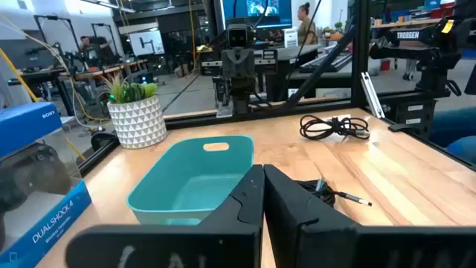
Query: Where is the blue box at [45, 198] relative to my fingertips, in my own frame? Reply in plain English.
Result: My fingers reach the blue box at [45, 198] once I move 295 mm to the left, 148 mm down and 199 mm forward.
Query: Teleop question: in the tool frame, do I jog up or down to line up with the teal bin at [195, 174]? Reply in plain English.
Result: For pointing at the teal bin at [195, 174], the required vertical shift in the end effector's frame is down.
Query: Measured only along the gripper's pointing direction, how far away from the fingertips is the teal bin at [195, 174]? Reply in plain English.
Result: The forward distance from the fingertips along the gripper's axis to the teal bin is 310 mm.
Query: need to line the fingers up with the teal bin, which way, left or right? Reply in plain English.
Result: The teal bin is positioned to the gripper's left.
